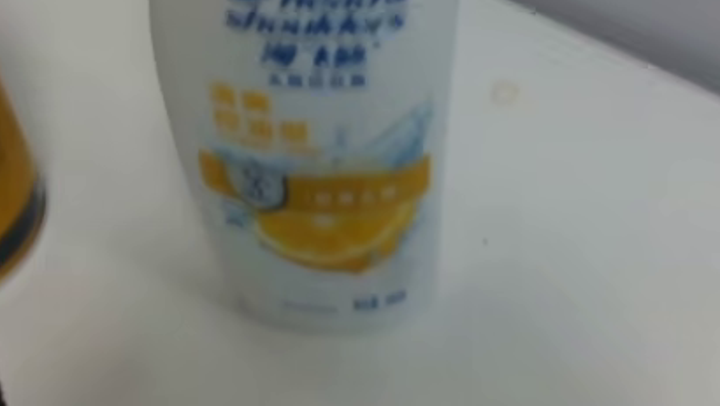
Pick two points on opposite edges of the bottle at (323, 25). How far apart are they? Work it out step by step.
Actual size ≈ 5.7 cm
Endpoints: (150, 15), (455, 34)
Size in pixels = √((455 - 150)² + (34 - 15)²) = 306 px
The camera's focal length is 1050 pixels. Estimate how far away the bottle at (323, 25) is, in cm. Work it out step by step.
Distance = focal length × actual size / size in pixels = 1050 × 5.7 / 306 = 19.6 cm
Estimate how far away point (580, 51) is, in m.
0.355
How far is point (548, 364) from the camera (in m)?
0.280
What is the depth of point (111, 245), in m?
0.299
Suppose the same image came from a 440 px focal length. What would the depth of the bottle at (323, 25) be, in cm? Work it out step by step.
Distance = focal length × actual size / size in pixels = 440 × 5.7 / 306 = 8.2 cm
